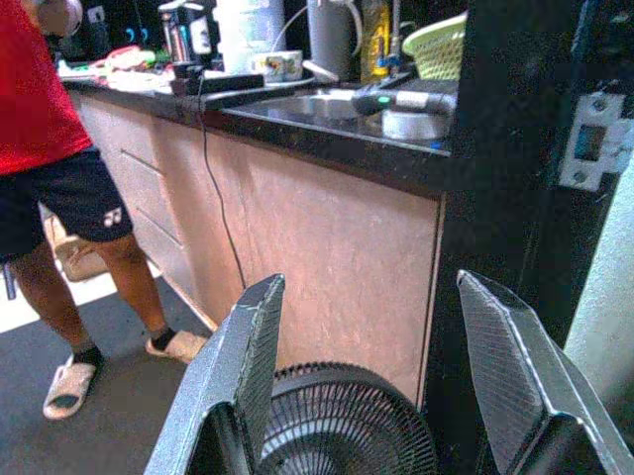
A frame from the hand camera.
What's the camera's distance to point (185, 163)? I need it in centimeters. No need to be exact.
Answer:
103
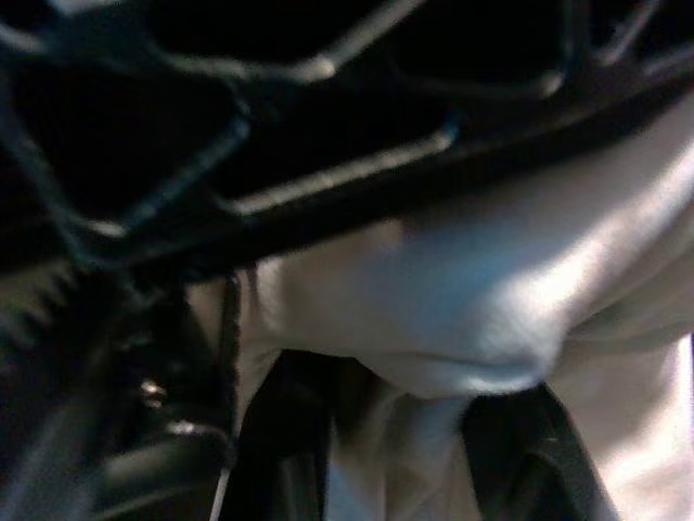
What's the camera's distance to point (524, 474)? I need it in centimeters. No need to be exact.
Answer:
7
